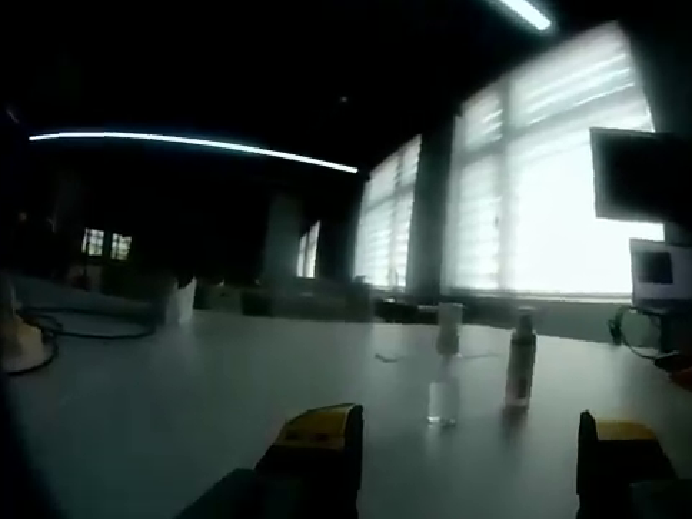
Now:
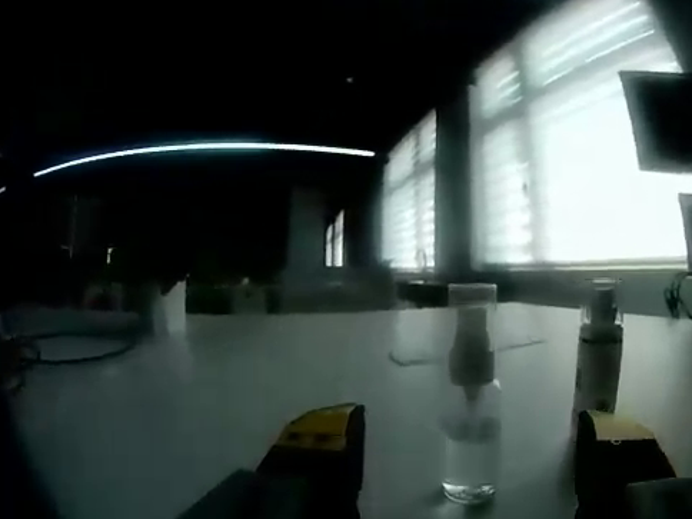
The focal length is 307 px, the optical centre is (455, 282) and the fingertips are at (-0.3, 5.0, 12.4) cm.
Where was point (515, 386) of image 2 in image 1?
[476, 389]
